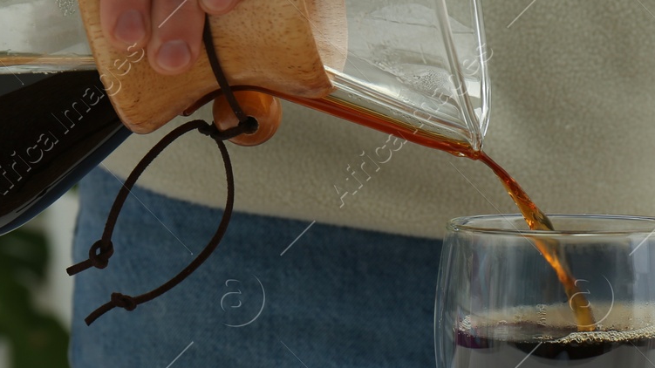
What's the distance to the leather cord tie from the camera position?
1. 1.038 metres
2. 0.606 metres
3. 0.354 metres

2

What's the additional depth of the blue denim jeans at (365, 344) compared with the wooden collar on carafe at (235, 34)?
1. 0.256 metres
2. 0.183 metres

1

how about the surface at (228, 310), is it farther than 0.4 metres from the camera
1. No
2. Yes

2

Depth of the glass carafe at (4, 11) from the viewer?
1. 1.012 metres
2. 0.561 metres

2

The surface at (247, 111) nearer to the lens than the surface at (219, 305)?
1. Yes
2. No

1

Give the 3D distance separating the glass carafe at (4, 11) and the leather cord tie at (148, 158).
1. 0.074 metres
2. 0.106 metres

1

